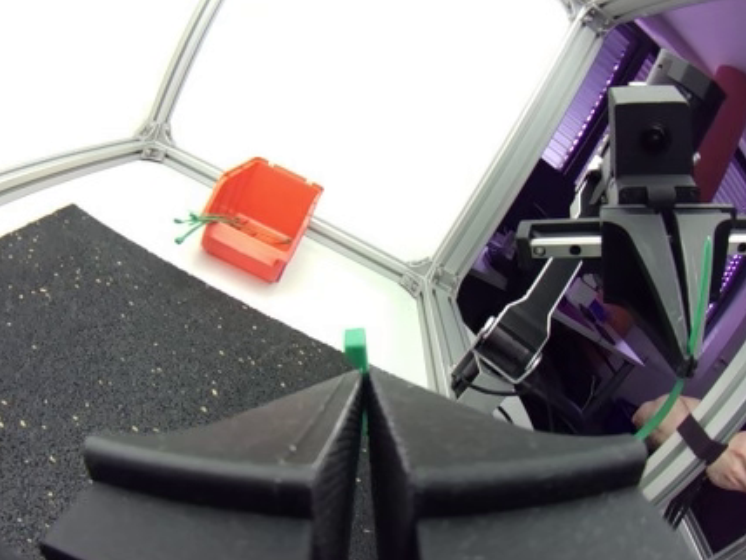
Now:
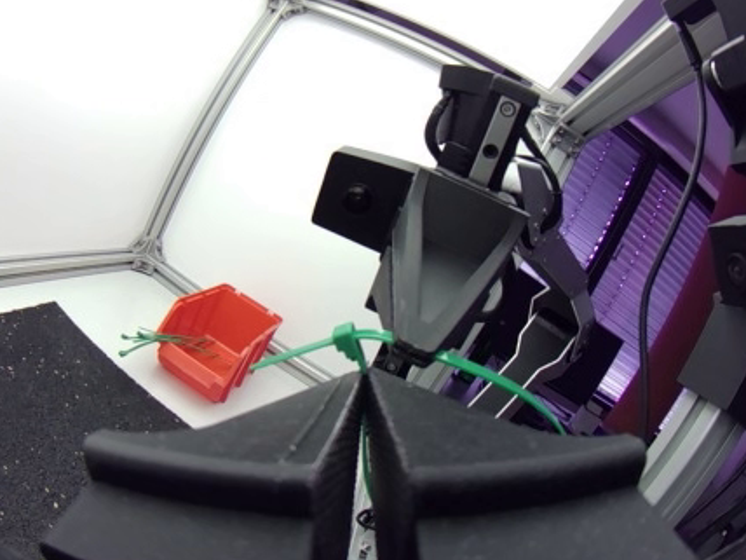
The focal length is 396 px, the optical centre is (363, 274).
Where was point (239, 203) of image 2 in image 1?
[259, 73]
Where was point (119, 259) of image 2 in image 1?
[127, 149]
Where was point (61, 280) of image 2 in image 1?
[72, 180]
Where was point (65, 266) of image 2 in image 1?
[72, 165]
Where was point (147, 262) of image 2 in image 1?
[157, 149]
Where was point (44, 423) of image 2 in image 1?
[104, 344]
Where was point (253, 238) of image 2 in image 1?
[277, 108]
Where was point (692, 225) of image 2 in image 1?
hidden
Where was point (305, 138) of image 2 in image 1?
[331, 3]
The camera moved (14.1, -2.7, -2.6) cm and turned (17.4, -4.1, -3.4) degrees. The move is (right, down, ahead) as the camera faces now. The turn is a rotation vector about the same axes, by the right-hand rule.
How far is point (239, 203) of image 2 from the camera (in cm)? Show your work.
Same point in image 1: (259, 73)
Lens distortion: too large to triangulate
Depth ~ 86.7 cm
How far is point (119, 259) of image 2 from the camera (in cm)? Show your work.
Same point in image 1: (127, 149)
Lens distortion: too large to triangulate
Depth ~ 78.4 cm
